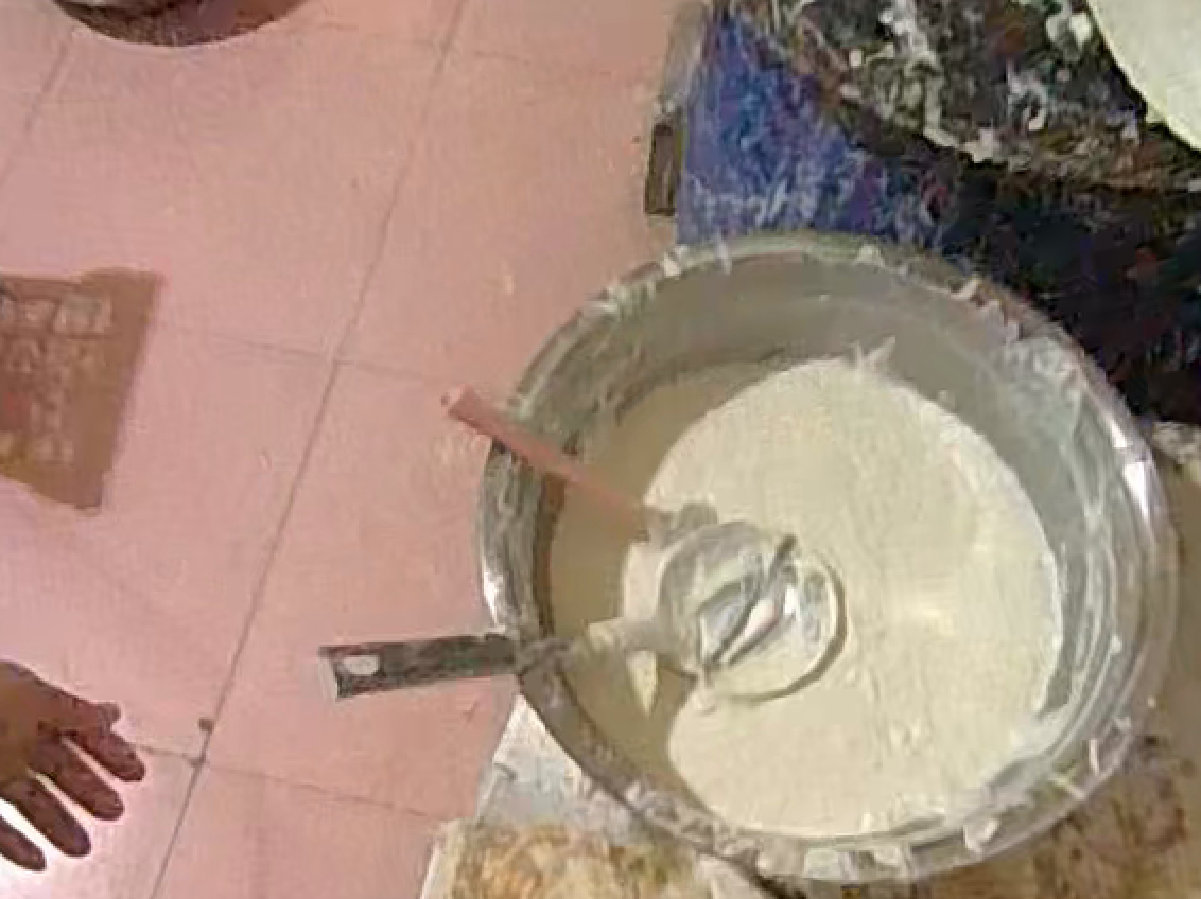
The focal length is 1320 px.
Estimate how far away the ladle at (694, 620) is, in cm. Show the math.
Edges: (320, 651), (835, 654)
Real span ≈ 29.8 cm
Apparent span = √((835 − 320)² + (654 − 651)²) = 515 px
Distance = focal length × real span ÷ apparent span = 1320 × 29.8 ÷ 515 = 76.4 cm
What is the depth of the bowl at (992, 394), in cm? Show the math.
Edges: (479, 560), (1177, 560)
Real span ≈ 43.1 cm
Apparent span = 1177 − 479 = 698 px
Distance = focal length × real span ÷ apparent span = 1320 × 43.1 ÷ 698 = 81.5 cm
